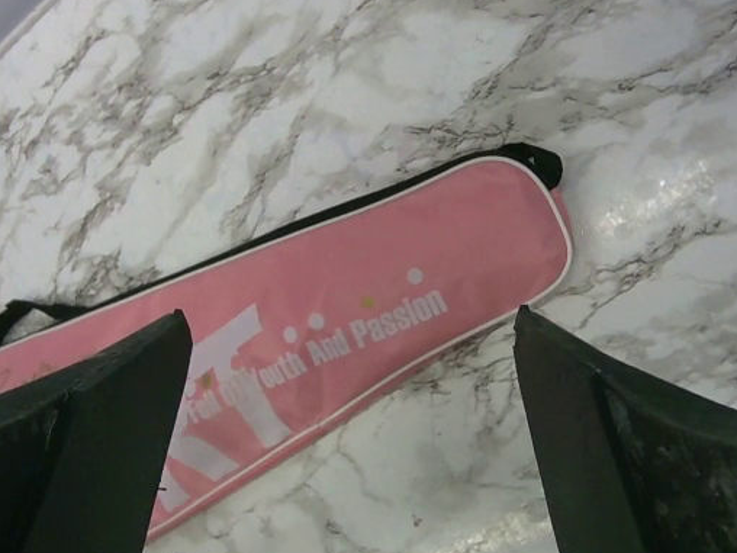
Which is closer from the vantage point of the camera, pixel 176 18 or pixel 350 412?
pixel 350 412

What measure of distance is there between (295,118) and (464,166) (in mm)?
165

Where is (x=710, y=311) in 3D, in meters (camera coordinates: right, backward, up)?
(0.200, -0.329, -0.020)

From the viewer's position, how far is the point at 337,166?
1.435 feet

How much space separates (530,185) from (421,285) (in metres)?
0.09

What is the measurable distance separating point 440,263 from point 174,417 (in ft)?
0.80

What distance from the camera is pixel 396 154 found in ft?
1.36

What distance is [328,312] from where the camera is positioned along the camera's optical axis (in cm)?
39.2

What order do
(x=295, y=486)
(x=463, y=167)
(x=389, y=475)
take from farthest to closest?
1. (x=295, y=486)
2. (x=389, y=475)
3. (x=463, y=167)

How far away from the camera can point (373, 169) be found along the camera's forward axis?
42.4 cm

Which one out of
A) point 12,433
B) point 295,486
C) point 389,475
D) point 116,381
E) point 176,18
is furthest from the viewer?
point 176,18

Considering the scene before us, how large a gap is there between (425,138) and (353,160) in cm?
6.0

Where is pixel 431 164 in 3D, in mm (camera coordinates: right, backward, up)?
(45, -405, 80)

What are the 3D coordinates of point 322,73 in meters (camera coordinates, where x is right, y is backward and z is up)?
(-0.036, -0.445, 0.161)

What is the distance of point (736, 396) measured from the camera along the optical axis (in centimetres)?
32.3

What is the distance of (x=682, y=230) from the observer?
336 mm

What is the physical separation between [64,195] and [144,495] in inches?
21.11

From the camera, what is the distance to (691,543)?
2.71 inches

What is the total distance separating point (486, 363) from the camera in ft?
1.27

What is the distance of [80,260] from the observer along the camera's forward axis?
560mm

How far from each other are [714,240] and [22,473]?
1.168ft

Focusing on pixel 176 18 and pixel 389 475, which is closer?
pixel 389 475
